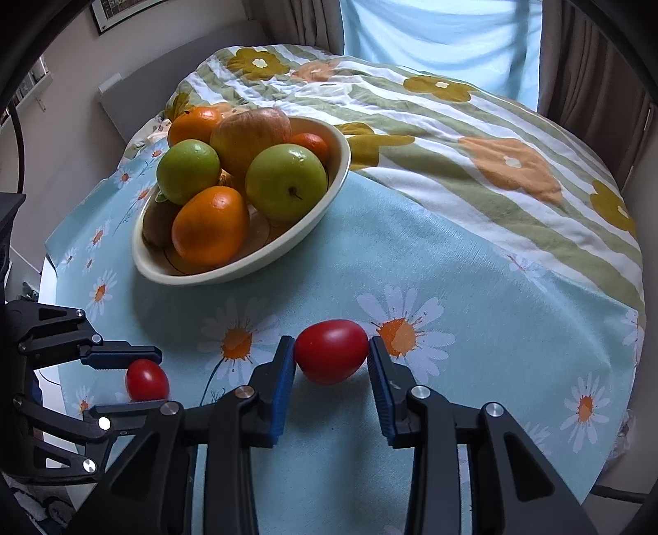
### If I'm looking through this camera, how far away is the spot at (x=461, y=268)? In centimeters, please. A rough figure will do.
15

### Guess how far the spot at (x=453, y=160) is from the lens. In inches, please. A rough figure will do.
17

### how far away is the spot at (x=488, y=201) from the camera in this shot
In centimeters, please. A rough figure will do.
39

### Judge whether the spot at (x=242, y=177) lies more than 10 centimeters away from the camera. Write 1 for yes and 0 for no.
1

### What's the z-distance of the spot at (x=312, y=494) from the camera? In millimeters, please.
99

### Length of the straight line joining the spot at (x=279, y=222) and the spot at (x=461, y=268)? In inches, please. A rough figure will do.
5

